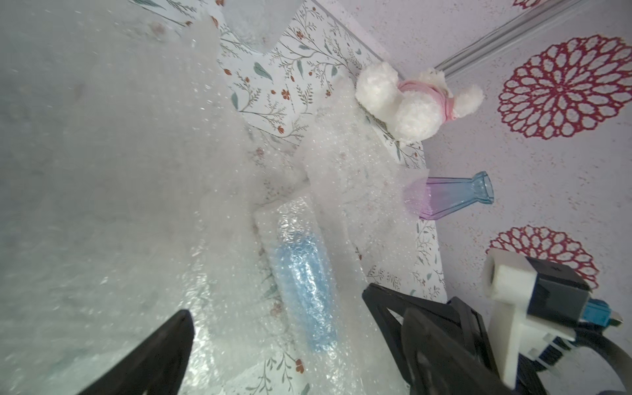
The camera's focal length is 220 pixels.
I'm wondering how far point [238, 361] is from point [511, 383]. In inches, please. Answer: About 8.8 inches
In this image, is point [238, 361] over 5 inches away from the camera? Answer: Yes
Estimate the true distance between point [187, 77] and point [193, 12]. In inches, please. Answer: About 3.4 inches
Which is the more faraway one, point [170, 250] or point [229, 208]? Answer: Point [229, 208]
